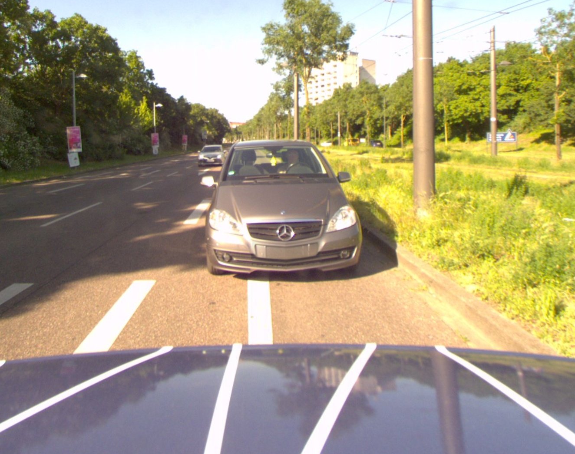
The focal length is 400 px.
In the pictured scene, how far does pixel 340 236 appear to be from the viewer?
15.0 ft

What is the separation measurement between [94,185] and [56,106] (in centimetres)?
1649

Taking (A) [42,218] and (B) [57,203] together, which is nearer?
(A) [42,218]

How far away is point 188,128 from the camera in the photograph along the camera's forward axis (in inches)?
2815

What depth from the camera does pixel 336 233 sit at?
4.50 metres

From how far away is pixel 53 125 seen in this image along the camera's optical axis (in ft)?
85.4

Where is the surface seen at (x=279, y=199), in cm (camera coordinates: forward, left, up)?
(465, 13, 32)

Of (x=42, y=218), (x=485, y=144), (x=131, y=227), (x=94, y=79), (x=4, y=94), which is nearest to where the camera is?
(x=131, y=227)

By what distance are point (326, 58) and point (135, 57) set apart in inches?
1731

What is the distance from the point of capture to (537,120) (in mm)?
38719

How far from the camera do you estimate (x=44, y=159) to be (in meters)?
25.0

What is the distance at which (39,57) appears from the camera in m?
22.7

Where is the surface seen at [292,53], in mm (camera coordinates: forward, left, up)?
(19240, -206, 8870)

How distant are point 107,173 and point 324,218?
2196 centimetres

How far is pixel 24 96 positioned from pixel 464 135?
174 ft

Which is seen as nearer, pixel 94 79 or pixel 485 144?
pixel 94 79

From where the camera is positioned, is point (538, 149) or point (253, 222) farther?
point (538, 149)

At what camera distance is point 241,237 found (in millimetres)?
4216

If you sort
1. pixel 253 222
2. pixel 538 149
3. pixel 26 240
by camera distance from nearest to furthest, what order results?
pixel 253 222 < pixel 26 240 < pixel 538 149

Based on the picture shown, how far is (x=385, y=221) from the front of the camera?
22.3 ft

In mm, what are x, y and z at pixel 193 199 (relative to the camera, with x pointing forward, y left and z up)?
(11964, 2967, 848)

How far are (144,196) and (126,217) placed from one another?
3624 millimetres

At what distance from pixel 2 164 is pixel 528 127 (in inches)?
1987
